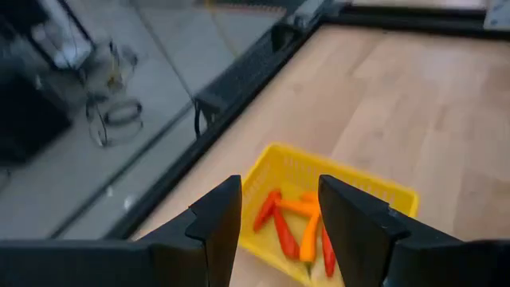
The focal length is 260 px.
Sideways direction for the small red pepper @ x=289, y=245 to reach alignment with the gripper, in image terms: left.
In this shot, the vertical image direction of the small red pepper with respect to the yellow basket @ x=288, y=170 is down.
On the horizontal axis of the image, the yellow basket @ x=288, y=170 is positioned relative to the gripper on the right.
